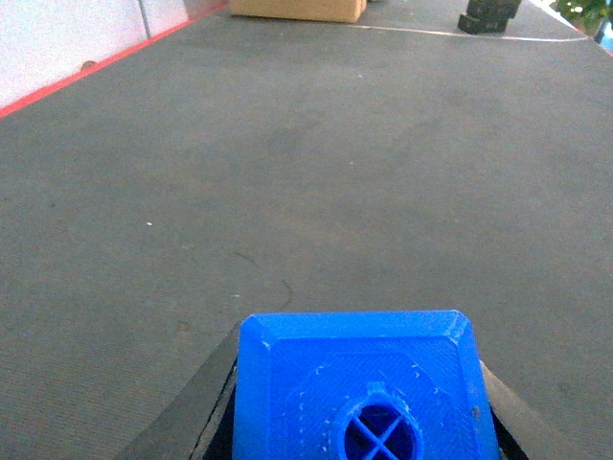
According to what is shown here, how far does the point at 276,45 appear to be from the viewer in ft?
3.587

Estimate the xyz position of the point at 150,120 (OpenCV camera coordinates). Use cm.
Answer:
(-29.7, -21.9, 69.7)

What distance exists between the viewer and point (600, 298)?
0.388m

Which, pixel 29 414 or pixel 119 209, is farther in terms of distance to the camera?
pixel 119 209

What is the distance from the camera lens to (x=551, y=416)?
297 millimetres

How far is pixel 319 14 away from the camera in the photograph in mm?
1316

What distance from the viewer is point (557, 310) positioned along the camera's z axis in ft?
1.231

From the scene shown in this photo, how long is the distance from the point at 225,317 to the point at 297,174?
267 millimetres

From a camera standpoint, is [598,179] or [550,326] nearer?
[550,326]

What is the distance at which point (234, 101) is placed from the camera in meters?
0.773

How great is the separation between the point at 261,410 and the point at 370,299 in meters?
0.327

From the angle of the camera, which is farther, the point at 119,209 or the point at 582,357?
the point at 119,209

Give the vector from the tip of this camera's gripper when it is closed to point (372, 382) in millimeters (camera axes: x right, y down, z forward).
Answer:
(1, 2, -34)

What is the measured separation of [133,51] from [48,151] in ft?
1.916

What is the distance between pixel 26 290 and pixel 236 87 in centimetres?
59.9

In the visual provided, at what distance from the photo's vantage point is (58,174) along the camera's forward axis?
555 mm

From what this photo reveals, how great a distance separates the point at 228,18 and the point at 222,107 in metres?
0.831

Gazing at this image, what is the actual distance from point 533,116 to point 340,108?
38.0 centimetres

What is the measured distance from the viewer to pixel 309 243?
44.4 cm

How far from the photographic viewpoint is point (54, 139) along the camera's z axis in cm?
64.0

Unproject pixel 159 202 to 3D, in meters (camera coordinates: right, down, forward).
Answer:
(-0.203, -0.050, 0.503)

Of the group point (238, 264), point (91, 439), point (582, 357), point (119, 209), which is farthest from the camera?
point (119, 209)

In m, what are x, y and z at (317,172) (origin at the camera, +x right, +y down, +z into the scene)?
(0.004, -0.100, 0.567)

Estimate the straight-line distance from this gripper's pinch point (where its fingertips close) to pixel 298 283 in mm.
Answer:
298

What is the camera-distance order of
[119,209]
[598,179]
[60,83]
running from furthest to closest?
[60,83]
[598,179]
[119,209]

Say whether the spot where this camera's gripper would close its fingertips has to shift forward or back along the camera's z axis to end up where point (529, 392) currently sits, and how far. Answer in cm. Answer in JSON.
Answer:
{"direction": "forward", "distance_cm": 21.1}

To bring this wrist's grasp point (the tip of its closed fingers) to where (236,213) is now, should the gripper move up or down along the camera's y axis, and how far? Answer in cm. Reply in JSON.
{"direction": "up", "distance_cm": 5.8}
